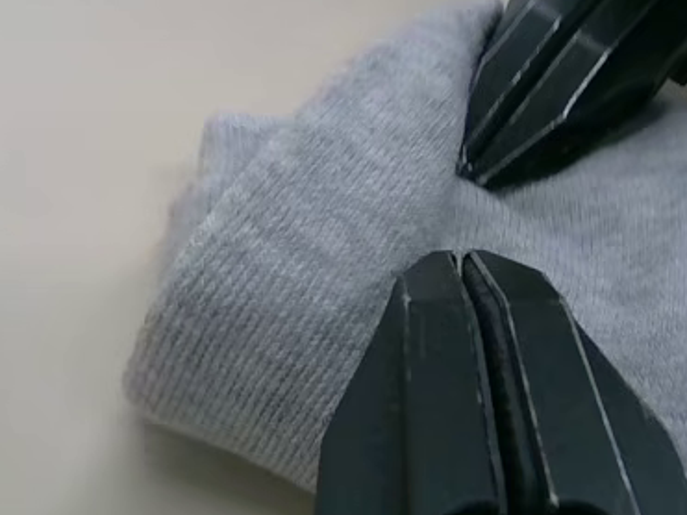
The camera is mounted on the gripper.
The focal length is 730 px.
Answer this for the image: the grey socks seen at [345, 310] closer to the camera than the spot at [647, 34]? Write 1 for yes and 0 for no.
1
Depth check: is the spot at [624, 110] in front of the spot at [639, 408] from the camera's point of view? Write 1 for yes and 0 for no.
0
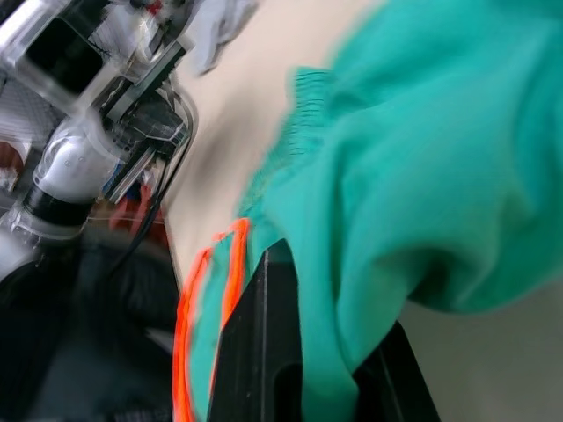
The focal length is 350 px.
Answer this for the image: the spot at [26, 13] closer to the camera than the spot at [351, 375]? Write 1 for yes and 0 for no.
0
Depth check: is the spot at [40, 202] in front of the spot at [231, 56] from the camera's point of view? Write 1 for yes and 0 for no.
1
